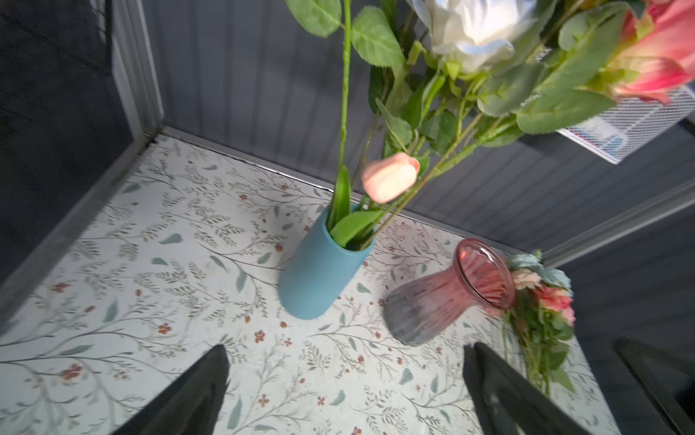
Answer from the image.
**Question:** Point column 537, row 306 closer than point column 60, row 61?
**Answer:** No

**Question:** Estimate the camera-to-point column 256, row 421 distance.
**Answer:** About 0.325m from the camera.

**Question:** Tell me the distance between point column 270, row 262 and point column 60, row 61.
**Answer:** Around 0.390m, point to point.

